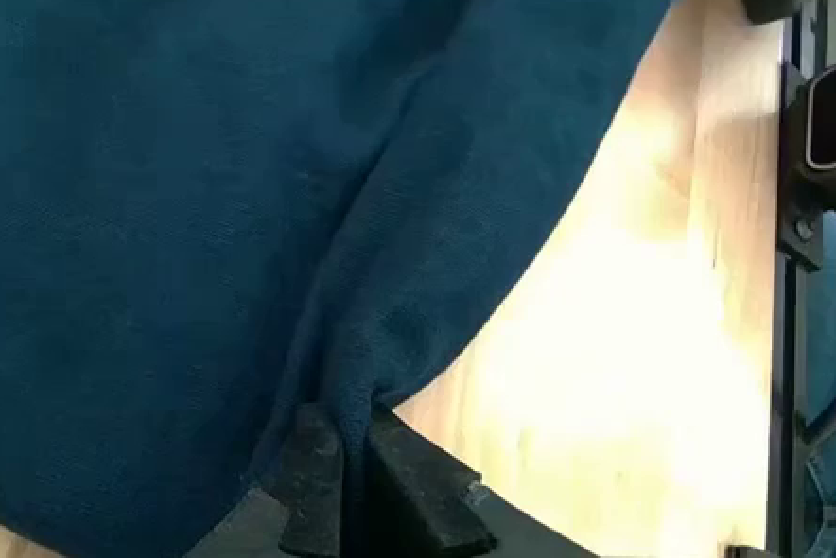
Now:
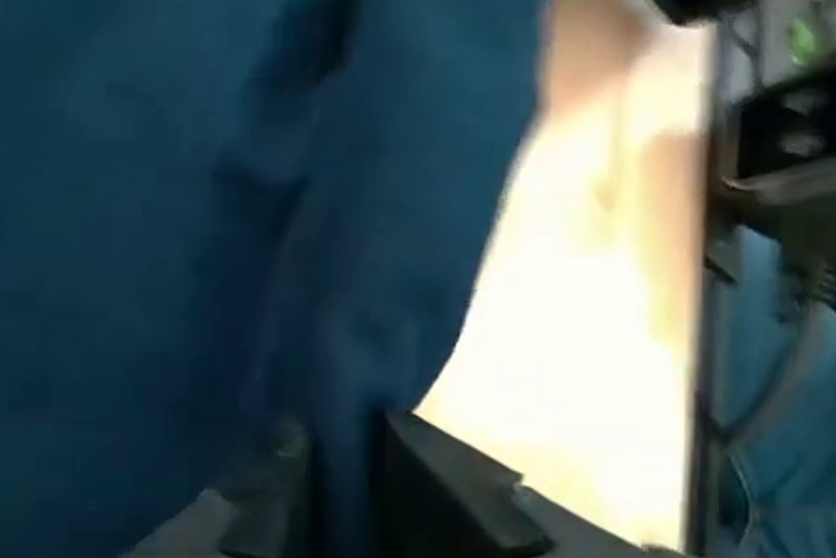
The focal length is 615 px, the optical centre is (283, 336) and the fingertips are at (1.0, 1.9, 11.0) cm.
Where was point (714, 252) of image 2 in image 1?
[793, 238]
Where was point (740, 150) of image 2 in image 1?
[812, 130]
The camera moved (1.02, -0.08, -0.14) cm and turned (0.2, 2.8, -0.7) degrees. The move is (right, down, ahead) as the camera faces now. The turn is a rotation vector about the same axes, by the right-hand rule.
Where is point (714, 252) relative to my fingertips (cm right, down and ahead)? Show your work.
In image 1: (793, 238)
Lens distortion: small
With the camera's turn undone = (793, 238) rotated by (-0.2, -2.8, 0.7) degrees = (745, 250)
Shift in x = 745 − 714 = 31 px
Pixels from centre = 745 − 283 = 462 px
Depth = (focal length × move right − pixels from centre × move ahead) ÷ shift = (615 × 1.02 − 462 × (-0.14)) ÷ 31 = (627.3 − (-64.68)) ÷ 31 = 691.98 ÷ 31 = 22.3 cm
Right of the camera ≈ 15.8 cm
Down from the camera ≈ -3.1 cm
Offset = (right, down, depth) − fingertips = (15.8, -3.1, 22.3) − (1.0, 1.9, 11.0) = (14.8, -5.0, 11.3) cm
If I closed now, would that point be between the fingertips? no
